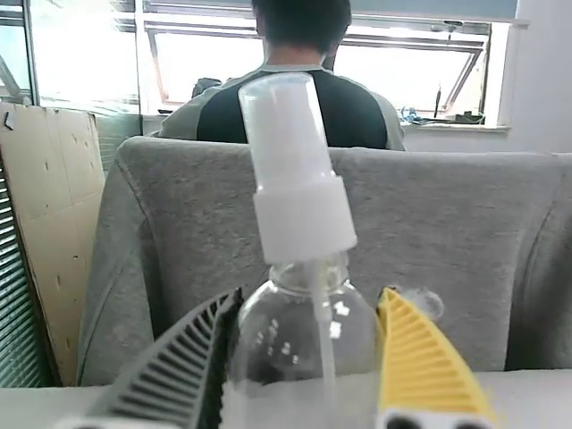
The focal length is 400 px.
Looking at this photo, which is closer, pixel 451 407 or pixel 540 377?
pixel 451 407

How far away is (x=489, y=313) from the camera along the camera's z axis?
1.329 feet

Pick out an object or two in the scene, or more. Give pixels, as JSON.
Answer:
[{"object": "clear bottle", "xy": [295, 339]}]

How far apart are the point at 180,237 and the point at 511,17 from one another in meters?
3.05

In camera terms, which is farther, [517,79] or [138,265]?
[517,79]

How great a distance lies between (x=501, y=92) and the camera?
9.032 ft

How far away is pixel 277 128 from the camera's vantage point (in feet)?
0.32

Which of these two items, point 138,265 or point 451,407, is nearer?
point 451,407

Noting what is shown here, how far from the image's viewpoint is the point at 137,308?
399 mm

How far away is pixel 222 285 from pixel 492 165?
0.920ft

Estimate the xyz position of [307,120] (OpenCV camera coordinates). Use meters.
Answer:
(0.005, -0.023, 0.098)

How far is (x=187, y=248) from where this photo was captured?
0.40 meters

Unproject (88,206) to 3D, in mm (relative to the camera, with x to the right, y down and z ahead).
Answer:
(-664, -34, 1348)

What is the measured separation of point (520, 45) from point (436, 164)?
2.91 metres

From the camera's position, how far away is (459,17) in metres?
2.69

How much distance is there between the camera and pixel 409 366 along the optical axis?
8.8cm

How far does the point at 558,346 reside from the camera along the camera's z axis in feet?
1.33

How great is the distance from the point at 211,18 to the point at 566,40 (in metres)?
2.30
